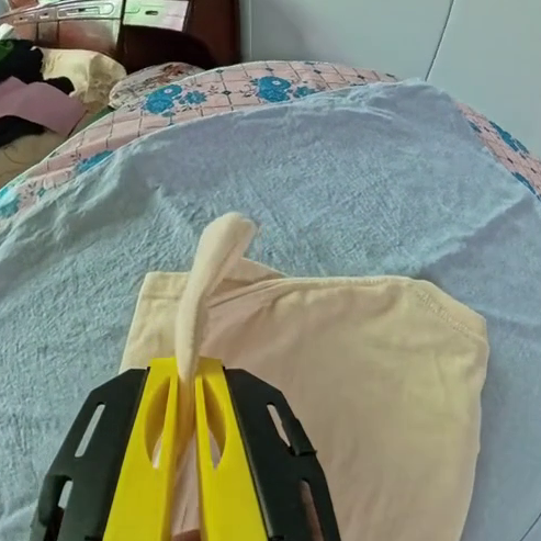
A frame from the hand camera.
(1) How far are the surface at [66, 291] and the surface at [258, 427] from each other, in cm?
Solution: 21.9 cm
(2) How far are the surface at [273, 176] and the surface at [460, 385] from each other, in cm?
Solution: 24.3 cm
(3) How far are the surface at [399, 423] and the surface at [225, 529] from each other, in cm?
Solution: 17.9 cm
